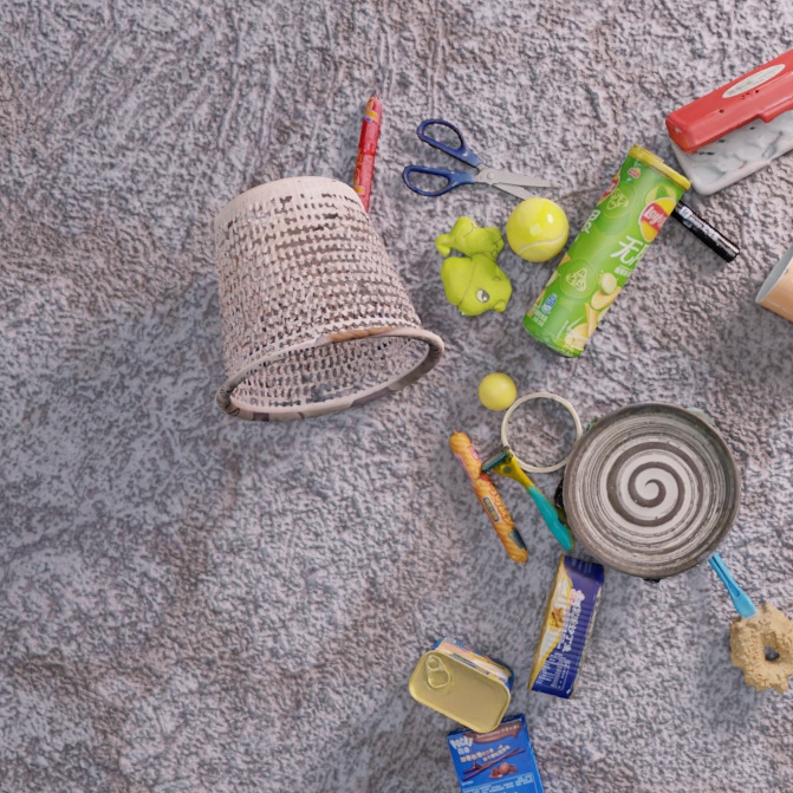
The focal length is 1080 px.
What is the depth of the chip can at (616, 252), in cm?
110.5
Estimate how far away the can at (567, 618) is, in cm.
113.3
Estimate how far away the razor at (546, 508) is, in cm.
115.0
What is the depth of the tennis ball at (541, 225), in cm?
112.5
